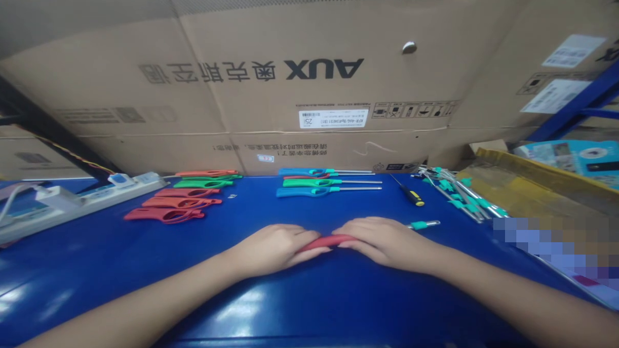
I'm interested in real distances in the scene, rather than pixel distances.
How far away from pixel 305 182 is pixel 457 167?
47.2cm

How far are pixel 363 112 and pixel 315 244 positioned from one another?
0.339 metres

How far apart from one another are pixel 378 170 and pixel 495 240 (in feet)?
0.955

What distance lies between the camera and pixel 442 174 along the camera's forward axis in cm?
45.0

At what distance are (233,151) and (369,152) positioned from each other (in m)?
0.354

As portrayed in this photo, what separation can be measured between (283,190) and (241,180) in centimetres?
14.3

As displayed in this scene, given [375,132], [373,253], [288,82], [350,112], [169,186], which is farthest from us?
[169,186]

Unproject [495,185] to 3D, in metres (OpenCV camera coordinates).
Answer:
(0.420, 0.036, 0.375)

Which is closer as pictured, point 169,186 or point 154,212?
point 154,212

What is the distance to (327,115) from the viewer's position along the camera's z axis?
1.147 ft

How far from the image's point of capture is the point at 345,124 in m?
0.365

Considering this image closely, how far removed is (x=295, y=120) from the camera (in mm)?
359

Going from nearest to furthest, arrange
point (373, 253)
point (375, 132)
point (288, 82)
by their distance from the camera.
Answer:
point (373, 253) < point (288, 82) < point (375, 132)

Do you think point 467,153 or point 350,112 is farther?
point 467,153

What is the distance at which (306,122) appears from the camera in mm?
362

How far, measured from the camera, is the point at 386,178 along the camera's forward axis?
466 mm

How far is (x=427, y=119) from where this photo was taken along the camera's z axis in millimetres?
362

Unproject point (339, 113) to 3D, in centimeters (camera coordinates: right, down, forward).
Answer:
(6.3, -16.6, 34.6)

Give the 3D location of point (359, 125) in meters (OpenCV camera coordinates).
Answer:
(0.110, -0.144, 0.366)

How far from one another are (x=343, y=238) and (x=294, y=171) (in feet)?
0.878

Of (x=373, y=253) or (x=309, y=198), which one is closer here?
(x=373, y=253)

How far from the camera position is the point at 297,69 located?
285 mm

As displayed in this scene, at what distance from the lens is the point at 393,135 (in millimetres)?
390
